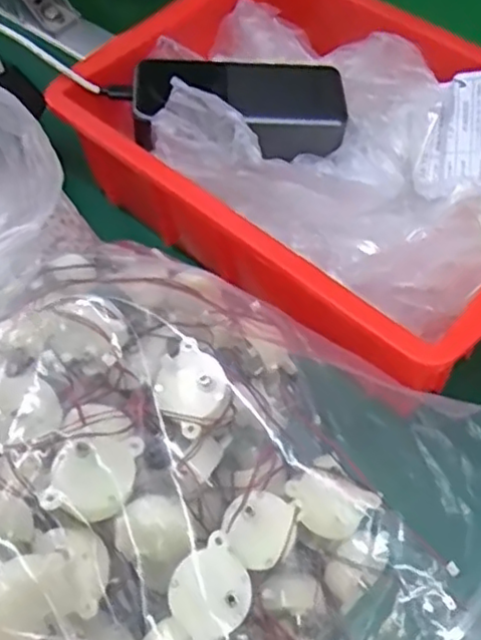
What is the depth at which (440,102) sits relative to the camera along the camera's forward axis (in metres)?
0.400

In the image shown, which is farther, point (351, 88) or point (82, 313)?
point (351, 88)

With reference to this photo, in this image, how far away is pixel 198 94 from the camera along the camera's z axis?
1.146ft

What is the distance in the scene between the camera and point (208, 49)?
18.26 inches

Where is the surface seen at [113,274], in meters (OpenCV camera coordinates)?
(-0.058, -0.021, 0.309)

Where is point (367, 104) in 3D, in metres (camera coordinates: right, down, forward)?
(0.082, -0.140, 0.428)

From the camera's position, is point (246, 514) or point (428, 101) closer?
point (246, 514)

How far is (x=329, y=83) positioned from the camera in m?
0.407

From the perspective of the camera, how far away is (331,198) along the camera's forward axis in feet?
1.162

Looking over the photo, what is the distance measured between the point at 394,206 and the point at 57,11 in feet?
1.194

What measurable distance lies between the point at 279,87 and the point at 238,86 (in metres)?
0.025

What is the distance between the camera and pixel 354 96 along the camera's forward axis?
431 mm

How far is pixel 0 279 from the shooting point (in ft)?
1.034

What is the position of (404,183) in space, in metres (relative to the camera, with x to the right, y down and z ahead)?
(0.097, -0.081, 0.392)

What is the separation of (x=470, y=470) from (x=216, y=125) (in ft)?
0.695

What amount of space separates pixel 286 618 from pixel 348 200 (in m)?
0.211

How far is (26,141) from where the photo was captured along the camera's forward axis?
296 mm

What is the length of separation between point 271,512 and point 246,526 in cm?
1.2

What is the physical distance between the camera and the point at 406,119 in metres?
0.408

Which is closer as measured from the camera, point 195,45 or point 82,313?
point 82,313

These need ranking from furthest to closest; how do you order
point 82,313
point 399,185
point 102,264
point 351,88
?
point 351,88, point 399,185, point 102,264, point 82,313

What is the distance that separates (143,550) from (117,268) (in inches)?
4.97

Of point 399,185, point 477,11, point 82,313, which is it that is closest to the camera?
point 82,313
